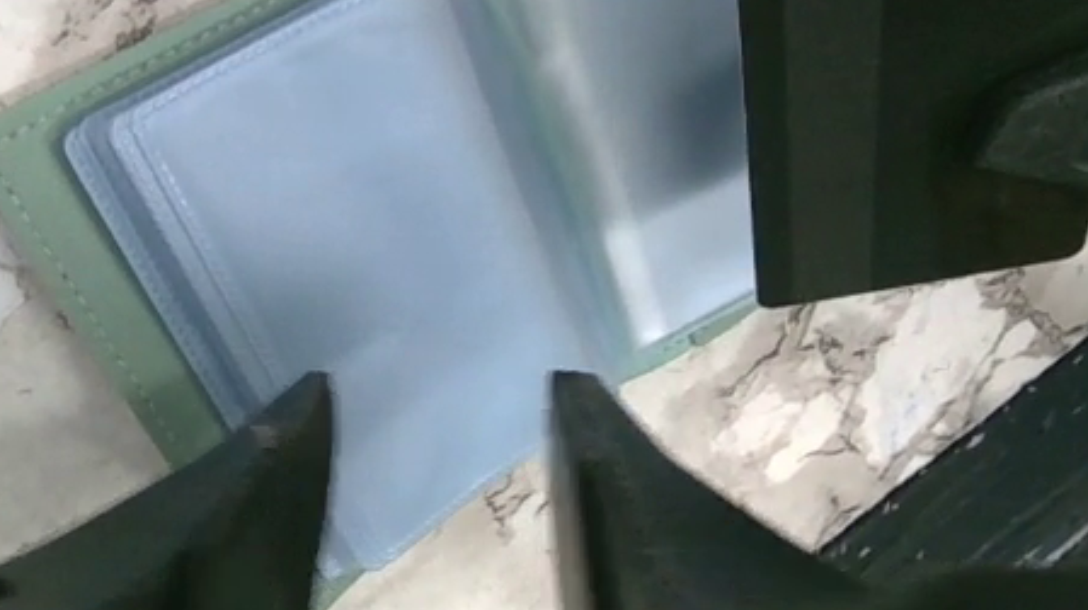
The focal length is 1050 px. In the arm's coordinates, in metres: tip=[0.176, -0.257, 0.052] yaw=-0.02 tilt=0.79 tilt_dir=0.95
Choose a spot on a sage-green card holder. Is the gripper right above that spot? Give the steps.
Sage-green card holder: pixel (386, 182)
Spot straight below the gripper: (350, 332)
Error right in the image: about 0.008 m
Error up in the image: about 0.024 m
Image right, in the arm's axes = (cos(yaw), sin(yaw)) = (cos(-0.02), sin(-0.02)) = (1.000, -0.020)
Image up, in the arm's axes = (-sin(yaw), cos(yaw)) = (0.020, 1.000)
Move = error right * image right + error up * image up = 0.008 * (1.000, -0.020) + 0.024 * (0.020, 1.000) = (0.008, 0.024) m
Target = tip + move = (0.176, -0.257) + (0.008, 0.024) = (0.184, -0.233) m
Distance to move = sqrt(0.008^2 + 0.024^2) = 0.025 m
Lined up (within 0.02 m)? 0.025 >= 0.02, so no
